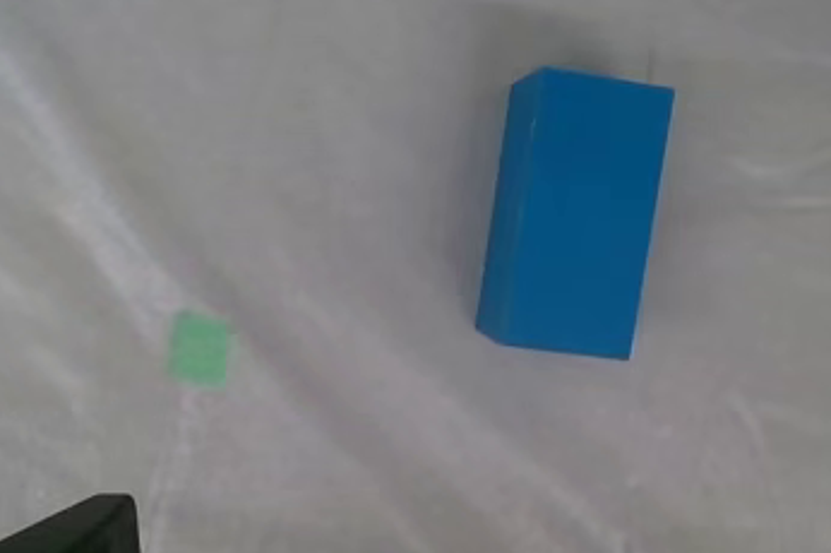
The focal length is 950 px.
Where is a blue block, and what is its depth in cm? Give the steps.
Position in the image: (584, 143)
Opposite edges: (554, 349), (595, 75)
Apparent size = √((595 - 554)² + (349 - 75)²) = 277 px
Actual size ≈ 7.8 cm
Depth = focal length × actual size / apparent size = 950 × 7.8 / 277 = 26.8 cm
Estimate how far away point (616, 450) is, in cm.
32.4
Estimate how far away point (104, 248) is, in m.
0.293
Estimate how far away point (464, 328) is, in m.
0.311
